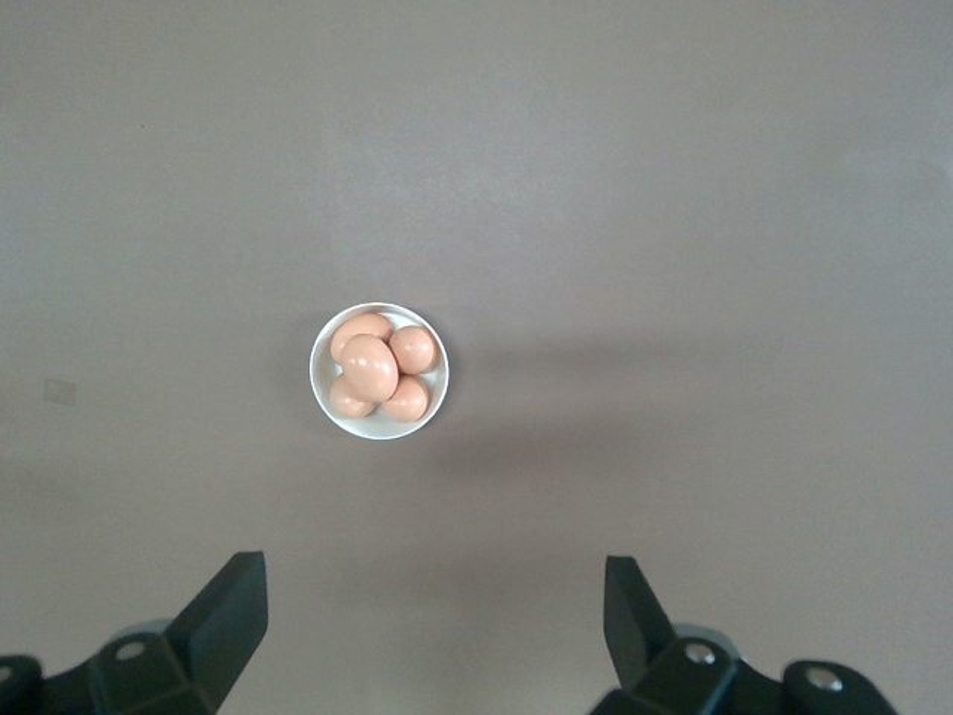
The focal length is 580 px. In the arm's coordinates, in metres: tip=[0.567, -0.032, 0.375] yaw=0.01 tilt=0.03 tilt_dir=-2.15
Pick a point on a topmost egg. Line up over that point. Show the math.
Topmost egg: pixel (368, 323)
Where the gripper would land: (472, 365)
Gap right in the picture: about -0.089 m
Gap up in the picture: about 0.044 m
Picture right, in the arm's axes = (cos(yaw), sin(yaw)) = (cos(0.01), sin(0.01)) = (1.000, 0.010)
Picture up, in the arm's axes = (-sin(yaw), cos(yaw)) = (-0.010, 1.000)
Move = gap right * picture right + gap up * picture up = -0.089 * (1.000, 0.010) + 0.044 * (-0.010, 1.000) = (-0.089, 0.043) m
New position = tip + move = (0.567, -0.032) + (-0.089, 0.043) = (0.478, 0.011) m
Distance to move = sqrt((-0.089)^2 + 0.043^2) = 0.099 m
Already lined up (within 0.02 m)? 0.099 >= 0.02, so no
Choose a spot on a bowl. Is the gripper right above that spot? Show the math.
Bowl: pixel (375, 425)
Where the gripper would land: (472, 365)
Gap right in the picture: about -0.085 m
Gap up in the picture: about -0.047 m
Picture right, in the arm's axes = (cos(yaw), sin(yaw)) = (cos(0.01), sin(0.01)) = (1.000, 0.010)
Picture up, in the arm's axes = (-sin(yaw), cos(yaw)) = (-0.010, 1.000)
Move = gap right * picture right + gap up * picture up = -0.085 * (1.000, 0.010) + (-0.047) * (-0.010, 1.000) = (-0.085, -0.048) m
New position = tip + move = (0.567, -0.032) + (-0.085, -0.048) = (0.482, -0.080) m
Distance to move = sqrt((-0.085)^2 + (-0.048)^2) = 0.098 m
Lined up (within 0.02 m)? 0.098 >= 0.02, so no
